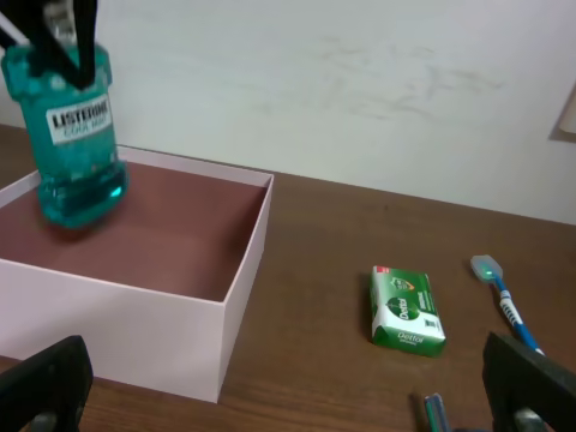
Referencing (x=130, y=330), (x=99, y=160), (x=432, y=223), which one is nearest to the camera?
(x=130, y=330)

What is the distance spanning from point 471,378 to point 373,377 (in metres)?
0.084

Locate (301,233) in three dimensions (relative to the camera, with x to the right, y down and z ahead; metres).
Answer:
(0.017, 0.021, 0.476)

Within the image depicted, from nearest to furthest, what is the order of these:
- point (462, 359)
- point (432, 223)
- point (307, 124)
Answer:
point (462, 359), point (432, 223), point (307, 124)

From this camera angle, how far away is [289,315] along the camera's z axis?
0.350 metres

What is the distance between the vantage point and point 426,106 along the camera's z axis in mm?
563

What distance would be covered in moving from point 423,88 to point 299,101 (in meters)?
0.175

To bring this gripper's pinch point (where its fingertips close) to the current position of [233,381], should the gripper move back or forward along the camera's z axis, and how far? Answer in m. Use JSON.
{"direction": "forward", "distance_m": 0.186}

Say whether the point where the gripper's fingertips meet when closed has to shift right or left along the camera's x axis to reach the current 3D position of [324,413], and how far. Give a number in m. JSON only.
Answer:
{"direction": "right", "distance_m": 0.028}

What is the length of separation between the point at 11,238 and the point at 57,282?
11.3 centimetres

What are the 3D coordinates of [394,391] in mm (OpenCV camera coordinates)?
(80, 133, 296)

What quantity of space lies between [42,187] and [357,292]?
0.294 metres

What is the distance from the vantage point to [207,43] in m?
0.547

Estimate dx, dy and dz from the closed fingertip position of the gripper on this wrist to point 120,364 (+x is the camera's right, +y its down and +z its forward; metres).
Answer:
(-0.106, 0.062, 0.155)

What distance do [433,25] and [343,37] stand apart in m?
0.117

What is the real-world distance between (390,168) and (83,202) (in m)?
0.450

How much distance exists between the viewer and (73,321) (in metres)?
0.234

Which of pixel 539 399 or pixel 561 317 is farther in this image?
pixel 561 317

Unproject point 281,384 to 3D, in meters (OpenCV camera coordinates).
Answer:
(-0.005, 0.123, 0.285)

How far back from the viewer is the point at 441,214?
0.587m

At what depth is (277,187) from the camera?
22.84 inches

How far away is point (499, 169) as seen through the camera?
1.965 ft

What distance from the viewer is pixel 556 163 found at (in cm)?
58.8

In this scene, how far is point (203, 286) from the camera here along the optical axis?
36.2 centimetres

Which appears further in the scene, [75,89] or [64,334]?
[75,89]

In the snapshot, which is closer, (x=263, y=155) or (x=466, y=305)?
(x=466, y=305)

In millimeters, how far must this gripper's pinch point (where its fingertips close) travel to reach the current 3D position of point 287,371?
218
